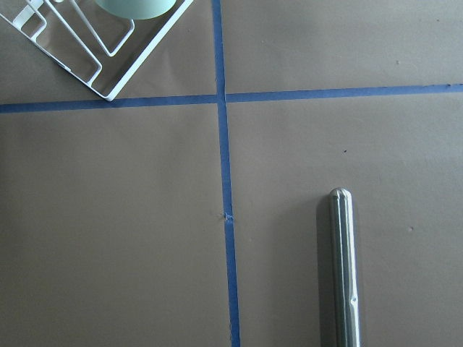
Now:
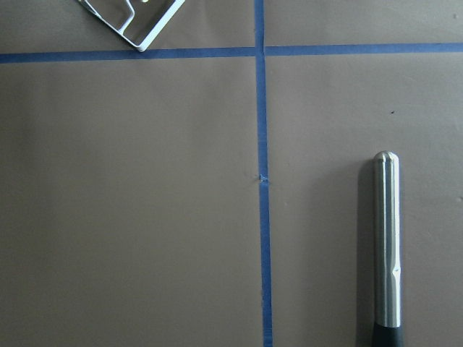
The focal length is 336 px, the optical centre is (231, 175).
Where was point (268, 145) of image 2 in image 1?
[231, 185]
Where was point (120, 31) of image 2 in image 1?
[88, 83]
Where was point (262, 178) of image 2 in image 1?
[227, 216]
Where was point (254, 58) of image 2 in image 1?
[216, 104]
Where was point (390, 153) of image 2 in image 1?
[343, 190]
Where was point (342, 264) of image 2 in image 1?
[305, 295]
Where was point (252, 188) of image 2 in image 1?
[218, 226]
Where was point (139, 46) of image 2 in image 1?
[107, 97]
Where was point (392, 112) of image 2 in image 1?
[345, 151]
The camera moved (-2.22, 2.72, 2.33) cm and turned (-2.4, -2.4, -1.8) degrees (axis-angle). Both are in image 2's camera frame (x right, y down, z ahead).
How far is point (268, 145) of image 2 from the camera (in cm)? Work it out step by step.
Match in image 1: (231, 185)
Lens distortion: small
With the camera's turn undone = (231, 185) rotated by (2.4, 2.4, 1.8) degrees = (245, 171)
Parallax in y = 171 − 145 = 26 px
Pixels from centre = 171 − 175 = -4 px
Depth = (focal length × move down − pixels from centre × move ahead) ÷ parallax = (336 × 2.72 − (-4) × 2.33) ÷ 26 = (913.92 − (-9.32)) ÷ 26 = 923.24 ÷ 26 = 35.5 cm
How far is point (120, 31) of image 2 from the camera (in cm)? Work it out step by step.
Match in image 1: (88, 83)
Lens distortion: small
With the camera's turn undone = (88, 83) rotated by (2.4, 2.4, 1.8) degrees = (106, 65)
Parallax in y = 65 − 31 = 34 px
Pixels from centre = 65 − 175 = -110 px
Depth = (focal length × move down − pixels from centre × move ahead) ÷ parallax = (336 × 2.72 − (-110) × 2.33) ÷ 34 = (913.92 − (-256.3)) ÷ 34 = 1170.22 ÷ 34 = 34.4 cm
